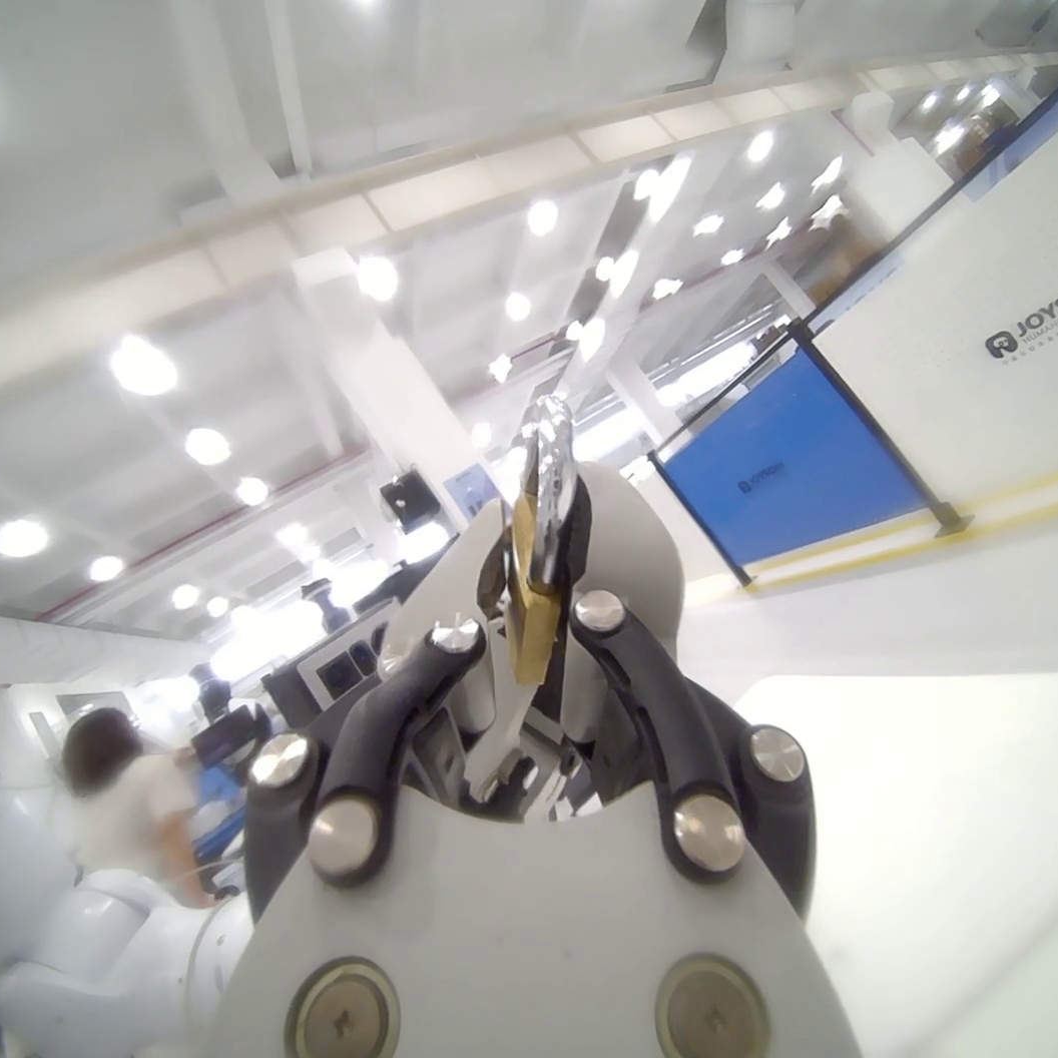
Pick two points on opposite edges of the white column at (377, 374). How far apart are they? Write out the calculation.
Real span ≈ 153.3 cm
Endpoints: (314, 282), (449, 478)
Span in pixels = √((449 - 314)² + (478 - 282)²) = 238 px
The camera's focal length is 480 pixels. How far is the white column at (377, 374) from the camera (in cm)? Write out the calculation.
Distance = focal length · real span / span in pixels = 480 · 153.3 / 238 = 309.2 cm
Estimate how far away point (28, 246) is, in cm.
260.7
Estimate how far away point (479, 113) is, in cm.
361.7
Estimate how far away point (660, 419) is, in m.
6.907
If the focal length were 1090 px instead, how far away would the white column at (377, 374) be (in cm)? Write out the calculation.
Distance = focal length · real span / span in pixels = 1090 · 153.3 / 238 = 702.1 cm
